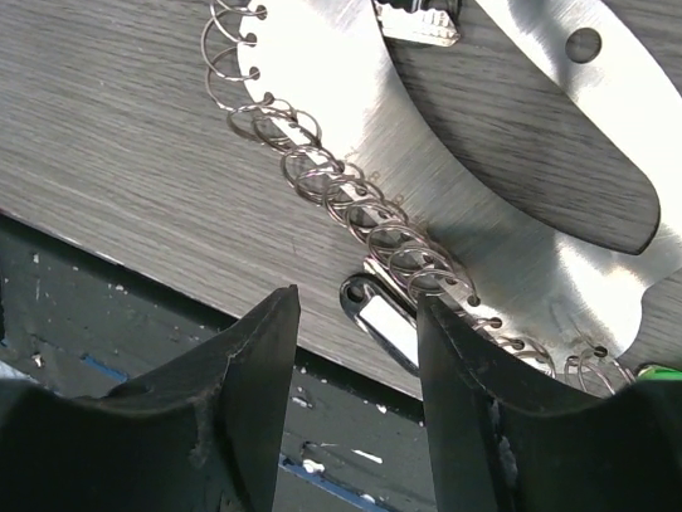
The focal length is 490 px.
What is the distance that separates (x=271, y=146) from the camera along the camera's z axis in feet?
0.549

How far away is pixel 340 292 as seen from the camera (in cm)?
18.0

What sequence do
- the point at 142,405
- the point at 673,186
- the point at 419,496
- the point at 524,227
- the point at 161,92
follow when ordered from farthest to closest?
the point at 419,496 → the point at 161,92 → the point at 524,227 → the point at 673,186 → the point at 142,405

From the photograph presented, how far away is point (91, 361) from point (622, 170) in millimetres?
270

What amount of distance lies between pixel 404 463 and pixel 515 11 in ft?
0.562

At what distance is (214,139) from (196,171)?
0.017 m

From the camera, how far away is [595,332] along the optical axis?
14.6cm

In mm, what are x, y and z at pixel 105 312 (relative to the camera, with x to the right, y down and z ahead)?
(-119, 28, 253)

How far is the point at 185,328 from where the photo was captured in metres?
0.231

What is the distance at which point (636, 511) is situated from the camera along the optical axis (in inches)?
1.48

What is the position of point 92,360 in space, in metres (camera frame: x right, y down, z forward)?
(-0.135, 0.057, 0.274)

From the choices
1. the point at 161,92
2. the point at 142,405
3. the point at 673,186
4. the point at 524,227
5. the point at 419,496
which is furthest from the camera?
the point at 419,496

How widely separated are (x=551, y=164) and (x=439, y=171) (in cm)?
3.2

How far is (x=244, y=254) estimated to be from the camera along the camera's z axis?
0.196 metres

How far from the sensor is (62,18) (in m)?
0.187

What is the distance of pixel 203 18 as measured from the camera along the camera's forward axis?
0.527ft

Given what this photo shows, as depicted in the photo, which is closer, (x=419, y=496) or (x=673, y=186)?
(x=673, y=186)

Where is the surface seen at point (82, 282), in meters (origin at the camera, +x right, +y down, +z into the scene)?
(-0.129, 0.013, 0.251)

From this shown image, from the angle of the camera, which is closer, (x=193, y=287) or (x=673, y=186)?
(x=673, y=186)

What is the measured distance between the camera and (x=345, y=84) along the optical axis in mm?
143

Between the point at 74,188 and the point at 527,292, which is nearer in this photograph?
the point at 527,292

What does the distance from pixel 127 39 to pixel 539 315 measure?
17.0cm

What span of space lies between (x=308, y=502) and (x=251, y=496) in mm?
166
